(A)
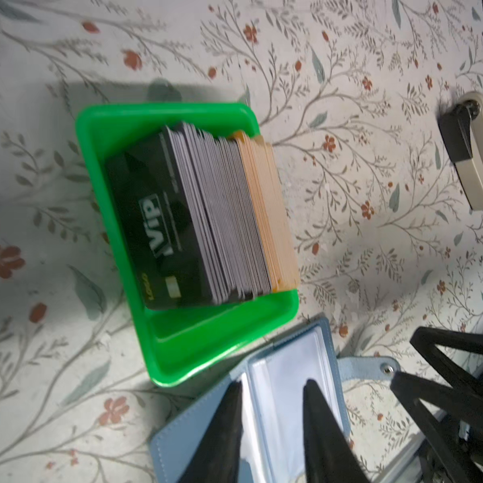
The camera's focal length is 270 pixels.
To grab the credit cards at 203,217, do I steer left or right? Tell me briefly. Left, no doubt.
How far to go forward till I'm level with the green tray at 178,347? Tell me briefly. 5.9 cm or so.
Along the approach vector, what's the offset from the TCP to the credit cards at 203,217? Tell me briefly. 7.2 cm in the pointing direction.
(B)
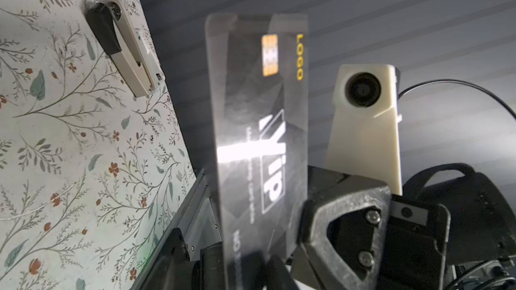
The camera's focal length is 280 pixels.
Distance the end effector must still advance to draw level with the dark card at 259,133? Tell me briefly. Estimated 0.6 cm.
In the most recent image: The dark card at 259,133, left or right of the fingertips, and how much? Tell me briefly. Just about 1.2 cm to the right.
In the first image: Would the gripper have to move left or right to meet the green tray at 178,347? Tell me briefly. Left!
